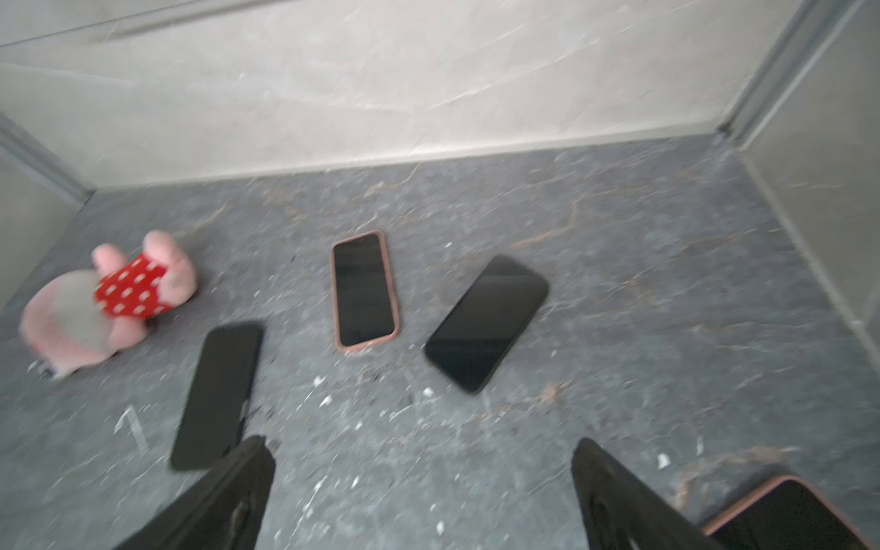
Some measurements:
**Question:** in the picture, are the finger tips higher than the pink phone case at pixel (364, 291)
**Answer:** No.

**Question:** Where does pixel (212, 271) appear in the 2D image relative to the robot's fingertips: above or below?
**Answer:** Pixel (212, 271) appears above the robot's fingertips in the 2D image.

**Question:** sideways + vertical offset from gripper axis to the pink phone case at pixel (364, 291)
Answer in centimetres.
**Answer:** Move the gripper 7.8 cm to the left and 10.1 cm down.

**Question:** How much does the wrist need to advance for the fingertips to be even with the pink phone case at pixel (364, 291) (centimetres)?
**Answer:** About 27.3 cm.

